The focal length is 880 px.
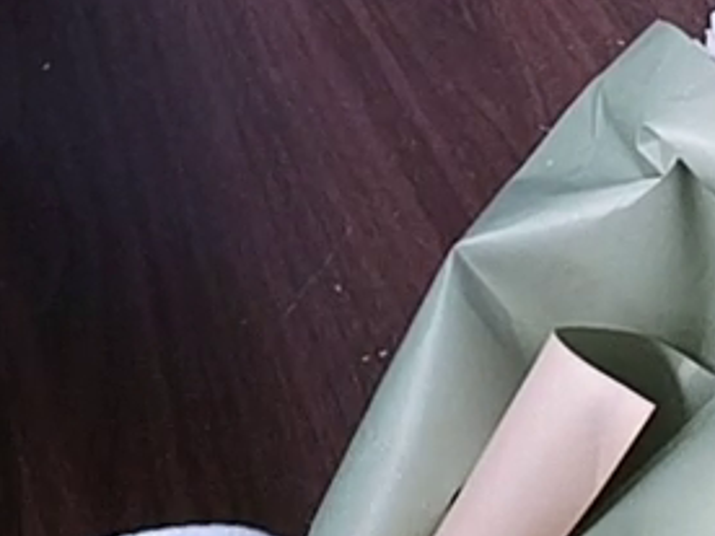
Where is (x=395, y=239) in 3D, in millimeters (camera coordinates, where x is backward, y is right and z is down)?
(-305, 13, -10)

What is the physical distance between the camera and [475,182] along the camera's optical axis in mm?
308

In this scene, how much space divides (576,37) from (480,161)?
0.067 metres

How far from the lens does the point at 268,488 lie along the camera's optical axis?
27.6 cm

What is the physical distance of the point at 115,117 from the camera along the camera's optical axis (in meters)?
0.348

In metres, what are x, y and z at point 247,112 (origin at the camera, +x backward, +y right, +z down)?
(-0.337, -0.043, -0.060)

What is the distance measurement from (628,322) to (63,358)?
20.2 centimetres

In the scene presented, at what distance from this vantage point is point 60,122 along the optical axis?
35.1 cm

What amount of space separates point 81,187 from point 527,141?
0.173 meters

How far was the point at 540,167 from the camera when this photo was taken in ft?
0.718

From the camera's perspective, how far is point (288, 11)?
0.355m

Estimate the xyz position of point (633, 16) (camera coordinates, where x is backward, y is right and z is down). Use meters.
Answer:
(-0.326, 0.110, -0.097)

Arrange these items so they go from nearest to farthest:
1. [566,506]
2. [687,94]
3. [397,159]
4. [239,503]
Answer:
1. [566,506]
2. [687,94]
3. [239,503]
4. [397,159]

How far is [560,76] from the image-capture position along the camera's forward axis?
32.1 centimetres

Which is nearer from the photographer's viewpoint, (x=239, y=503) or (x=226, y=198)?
(x=239, y=503)

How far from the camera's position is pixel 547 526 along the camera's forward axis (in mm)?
156

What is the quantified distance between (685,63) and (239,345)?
175 mm

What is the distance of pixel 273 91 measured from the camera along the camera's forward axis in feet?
1.111

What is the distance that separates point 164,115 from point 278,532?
0.559ft

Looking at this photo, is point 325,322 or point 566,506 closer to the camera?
point 566,506

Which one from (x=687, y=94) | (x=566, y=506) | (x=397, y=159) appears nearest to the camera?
(x=566, y=506)

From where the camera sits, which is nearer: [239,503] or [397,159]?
[239,503]

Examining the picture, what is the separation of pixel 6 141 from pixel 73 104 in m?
0.034
